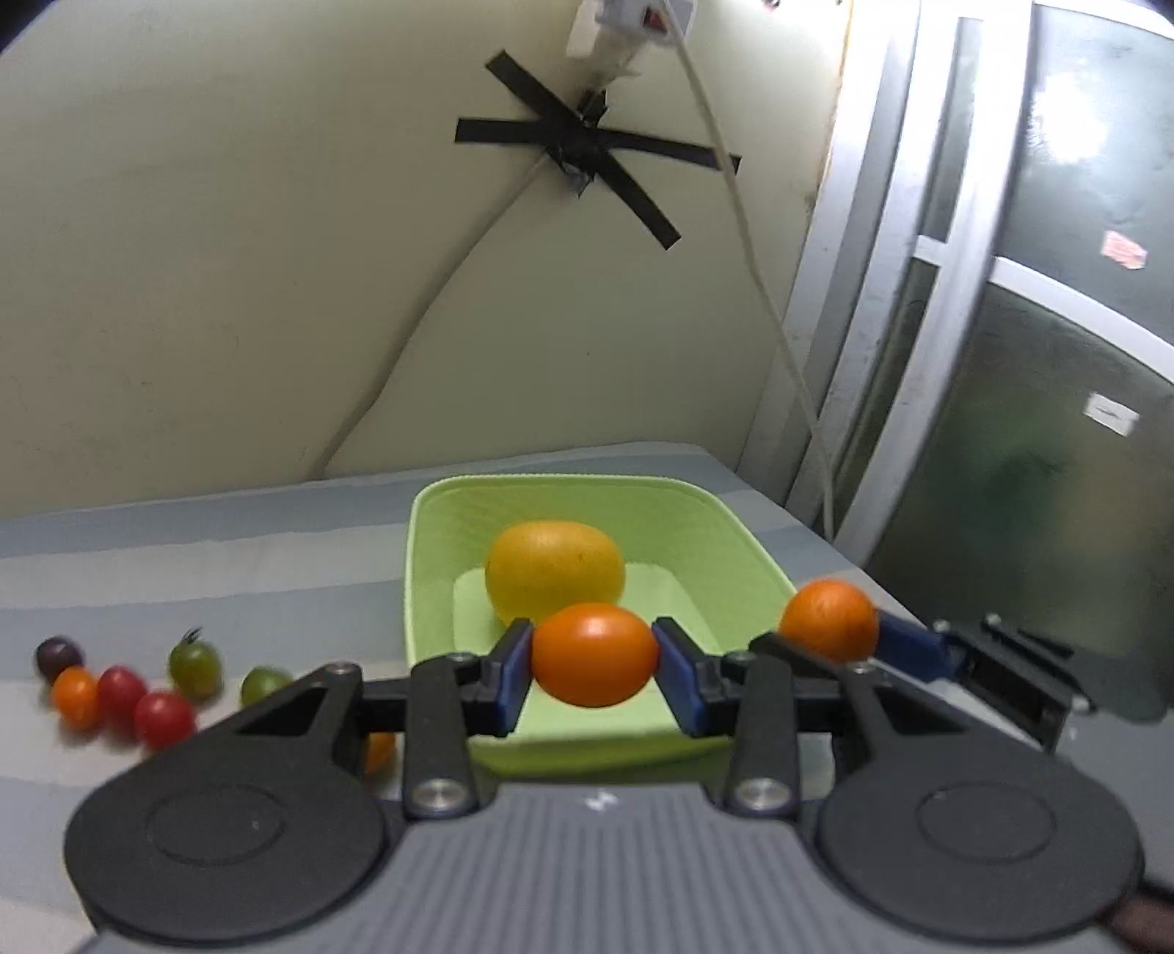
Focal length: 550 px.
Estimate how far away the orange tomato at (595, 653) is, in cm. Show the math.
Physical size ≈ 2.8 cm
Endpoints: (595, 602), (595, 708)
Apparent size = 708 − 602 = 106 px
Depth = focal length × physical size / apparent size = 550 × 2.8 / 106 = 14.5 cm
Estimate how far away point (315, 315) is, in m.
0.319
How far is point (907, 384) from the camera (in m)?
0.405
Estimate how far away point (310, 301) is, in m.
0.312
